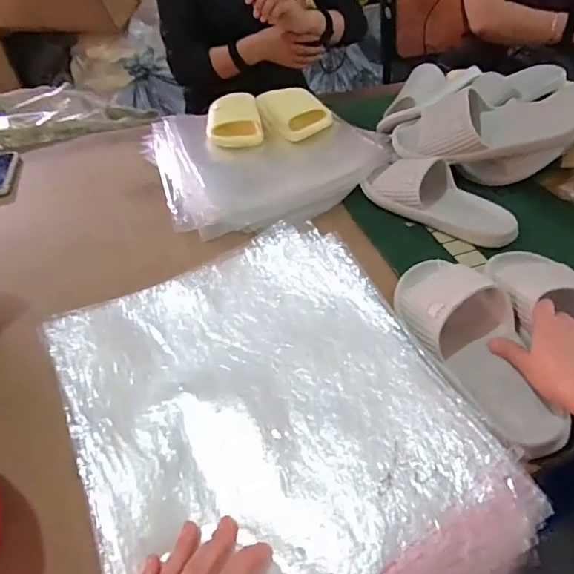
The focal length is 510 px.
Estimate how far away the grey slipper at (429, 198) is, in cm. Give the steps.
Opposite edges: (370, 174), (518, 234)
Real size across the line of sight ≈ 24.6 cm
Apparent size = √((518 - 370)² + (234 - 174)²) = 160 px
Depth = focal length · real size / apparent size = 510 · 24.6 / 160 = 78.4 cm
